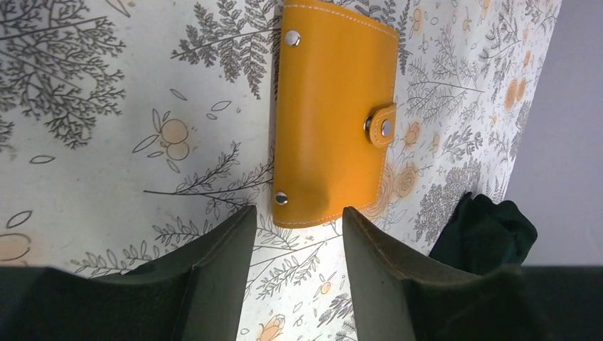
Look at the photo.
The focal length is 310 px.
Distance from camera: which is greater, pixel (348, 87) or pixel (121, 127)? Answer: Pixel (348, 87)
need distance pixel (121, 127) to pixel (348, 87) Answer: About 10 centimetres
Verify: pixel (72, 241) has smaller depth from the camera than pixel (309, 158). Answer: Yes
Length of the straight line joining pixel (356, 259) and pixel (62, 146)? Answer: About 10 centimetres
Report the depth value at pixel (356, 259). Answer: About 11 centimetres
